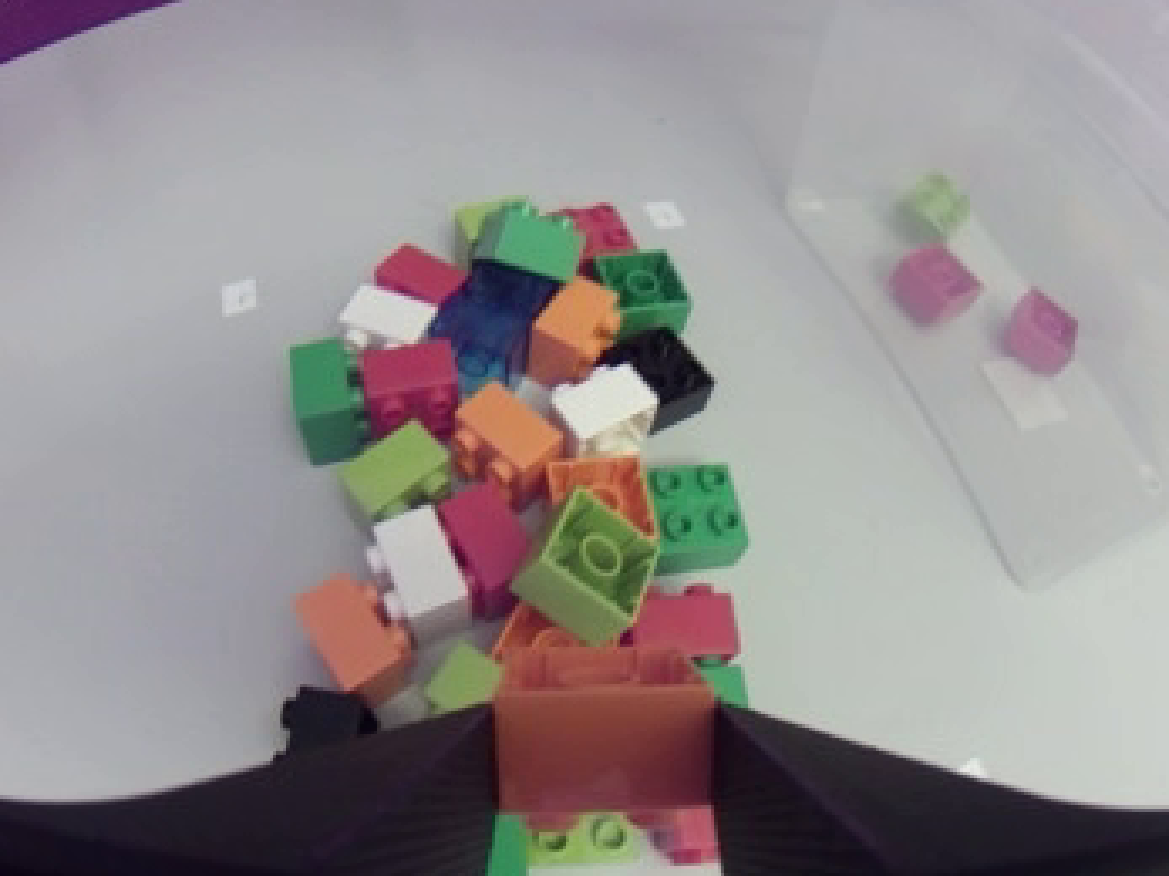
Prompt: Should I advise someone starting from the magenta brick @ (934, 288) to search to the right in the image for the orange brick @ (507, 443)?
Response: no

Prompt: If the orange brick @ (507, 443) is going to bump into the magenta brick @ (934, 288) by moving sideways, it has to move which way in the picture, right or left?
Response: right

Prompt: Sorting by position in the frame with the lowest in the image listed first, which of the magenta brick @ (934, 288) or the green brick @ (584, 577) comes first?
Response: the green brick

